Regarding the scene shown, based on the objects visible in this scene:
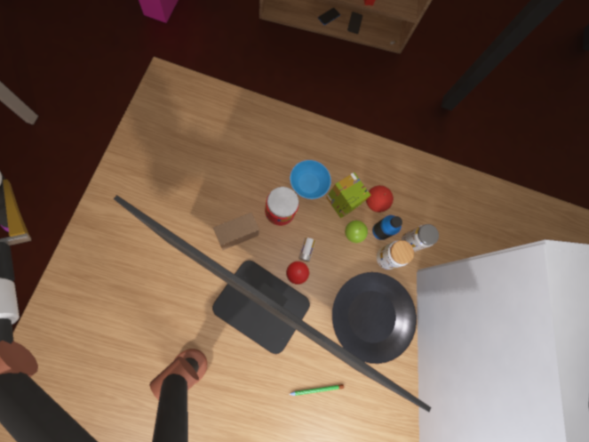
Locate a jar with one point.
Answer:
(395, 254)

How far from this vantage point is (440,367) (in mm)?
822

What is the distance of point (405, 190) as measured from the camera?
1057 mm

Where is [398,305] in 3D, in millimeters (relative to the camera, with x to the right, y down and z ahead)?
(296, 239, 956)

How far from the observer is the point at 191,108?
3.399 ft

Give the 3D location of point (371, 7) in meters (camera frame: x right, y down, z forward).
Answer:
(0.436, -1.191, 1.901)

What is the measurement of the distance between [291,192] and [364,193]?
0.195 m

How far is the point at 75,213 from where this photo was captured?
921mm

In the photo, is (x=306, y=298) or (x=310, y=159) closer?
(x=306, y=298)

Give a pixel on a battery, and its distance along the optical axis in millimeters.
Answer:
(306,249), 939 millimeters

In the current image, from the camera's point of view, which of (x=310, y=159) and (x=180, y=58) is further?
(x=180, y=58)

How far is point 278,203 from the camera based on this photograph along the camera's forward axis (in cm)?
89.4

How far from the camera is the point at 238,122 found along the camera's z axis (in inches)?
41.09

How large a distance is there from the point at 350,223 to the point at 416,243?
18.7cm

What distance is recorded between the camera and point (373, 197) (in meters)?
0.968

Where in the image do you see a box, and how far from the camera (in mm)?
[347, 195], 902 mm

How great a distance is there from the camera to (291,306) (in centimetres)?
91.9

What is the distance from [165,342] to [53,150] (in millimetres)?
1394

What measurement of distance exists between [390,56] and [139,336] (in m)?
2.102
